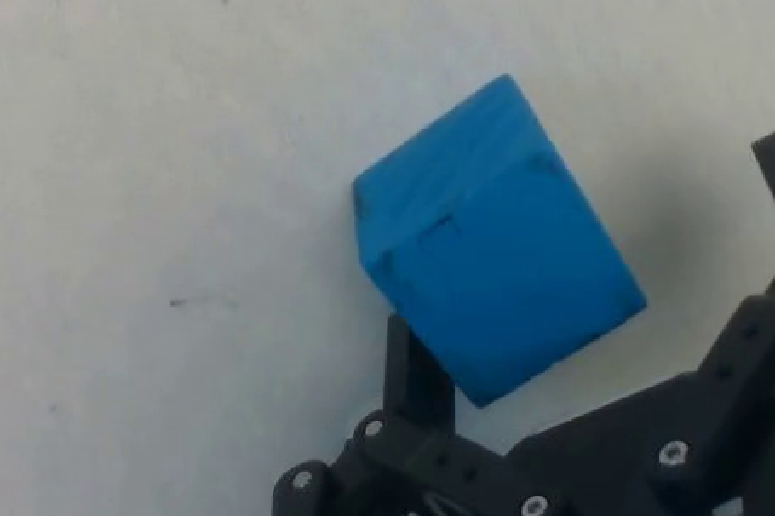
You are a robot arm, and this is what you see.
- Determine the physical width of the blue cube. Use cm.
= 4.7
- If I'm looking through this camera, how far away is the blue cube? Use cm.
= 22.5
